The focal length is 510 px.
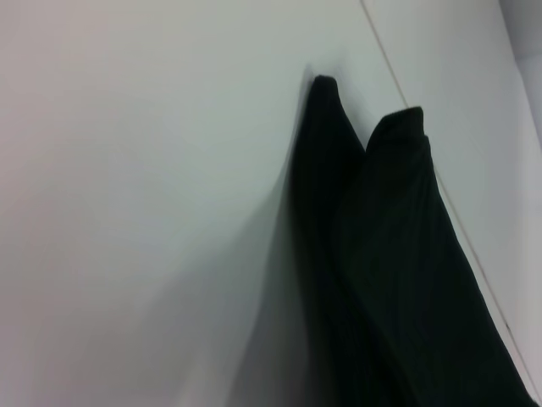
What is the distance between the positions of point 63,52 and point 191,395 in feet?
0.379

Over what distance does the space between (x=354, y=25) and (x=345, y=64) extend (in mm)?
35

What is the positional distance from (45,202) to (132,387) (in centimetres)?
6.1

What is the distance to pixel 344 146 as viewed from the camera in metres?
0.280

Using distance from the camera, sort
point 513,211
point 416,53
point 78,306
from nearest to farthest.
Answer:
point 78,306, point 416,53, point 513,211

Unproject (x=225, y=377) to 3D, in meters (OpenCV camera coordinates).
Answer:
(-0.014, 0.063, 0.190)

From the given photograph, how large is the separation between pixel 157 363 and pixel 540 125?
1049 millimetres

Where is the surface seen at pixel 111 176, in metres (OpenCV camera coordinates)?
(-0.047, -0.009, 0.158)

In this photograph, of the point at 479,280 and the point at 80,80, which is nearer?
the point at 80,80

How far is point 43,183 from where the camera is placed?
0.458 ft

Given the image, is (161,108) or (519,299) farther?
(519,299)

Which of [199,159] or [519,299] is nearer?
[199,159]

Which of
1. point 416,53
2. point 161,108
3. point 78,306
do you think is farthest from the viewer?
point 416,53

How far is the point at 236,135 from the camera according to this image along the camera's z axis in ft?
0.700

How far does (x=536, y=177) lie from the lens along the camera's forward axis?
3.001 ft

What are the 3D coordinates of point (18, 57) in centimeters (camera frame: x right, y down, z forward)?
(-6.5, -3.9, 13.7)

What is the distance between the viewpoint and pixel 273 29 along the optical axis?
0.246m

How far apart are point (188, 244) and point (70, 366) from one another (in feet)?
0.189

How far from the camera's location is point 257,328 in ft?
0.686

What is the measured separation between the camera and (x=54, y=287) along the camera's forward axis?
0.456ft

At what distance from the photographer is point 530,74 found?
965mm

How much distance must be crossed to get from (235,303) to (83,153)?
8.3 cm

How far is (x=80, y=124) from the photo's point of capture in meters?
0.151
